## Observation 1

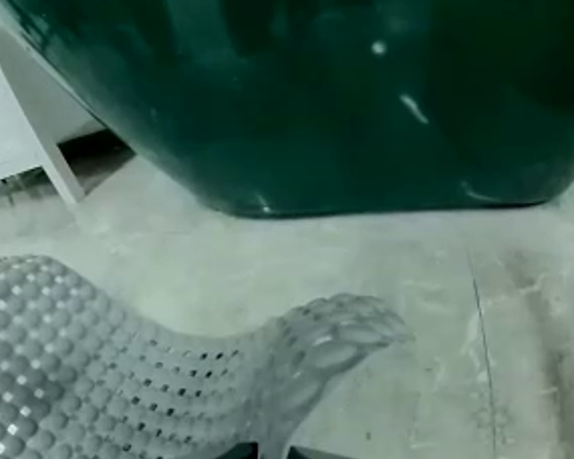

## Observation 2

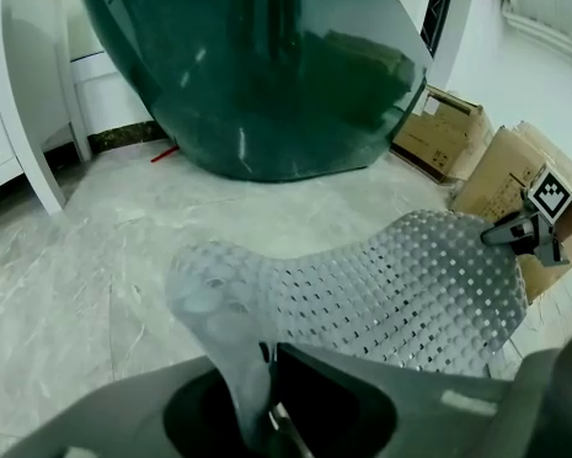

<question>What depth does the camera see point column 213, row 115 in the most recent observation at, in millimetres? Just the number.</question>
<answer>334</answer>
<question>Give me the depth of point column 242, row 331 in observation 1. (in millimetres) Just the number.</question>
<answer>369</answer>
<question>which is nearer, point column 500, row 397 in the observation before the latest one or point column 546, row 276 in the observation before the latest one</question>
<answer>point column 500, row 397 in the observation before the latest one</answer>
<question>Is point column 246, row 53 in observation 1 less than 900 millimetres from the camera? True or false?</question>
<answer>true</answer>
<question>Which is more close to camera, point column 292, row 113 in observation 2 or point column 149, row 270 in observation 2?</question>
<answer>point column 149, row 270 in observation 2</answer>
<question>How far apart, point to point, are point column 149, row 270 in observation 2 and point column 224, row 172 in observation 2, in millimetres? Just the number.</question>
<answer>327</answer>
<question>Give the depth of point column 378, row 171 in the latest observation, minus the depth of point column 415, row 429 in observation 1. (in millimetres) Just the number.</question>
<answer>585</answer>
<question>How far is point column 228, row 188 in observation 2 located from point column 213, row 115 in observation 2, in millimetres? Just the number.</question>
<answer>191</answer>
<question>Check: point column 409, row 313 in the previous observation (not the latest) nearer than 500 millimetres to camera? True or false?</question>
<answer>true</answer>
